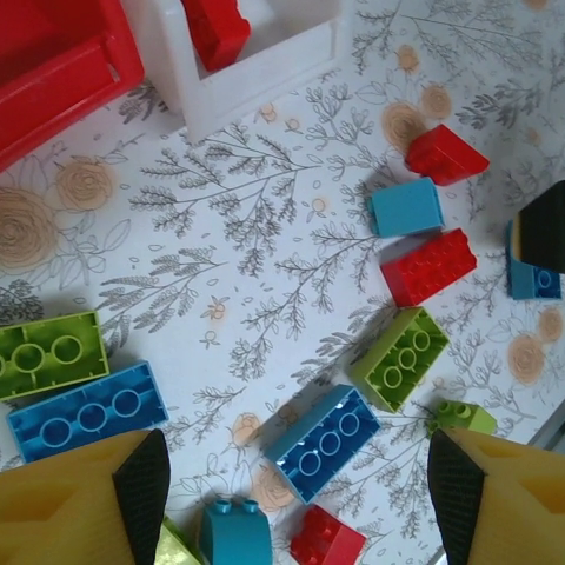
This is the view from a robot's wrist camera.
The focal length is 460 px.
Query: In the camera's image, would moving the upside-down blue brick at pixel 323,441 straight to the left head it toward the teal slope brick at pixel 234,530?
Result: yes
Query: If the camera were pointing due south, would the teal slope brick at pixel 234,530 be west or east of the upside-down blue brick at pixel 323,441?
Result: east
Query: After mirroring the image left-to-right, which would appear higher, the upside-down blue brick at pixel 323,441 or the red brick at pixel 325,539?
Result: the upside-down blue brick
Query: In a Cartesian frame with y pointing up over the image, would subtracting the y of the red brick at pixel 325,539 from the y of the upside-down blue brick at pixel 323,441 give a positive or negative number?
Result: positive
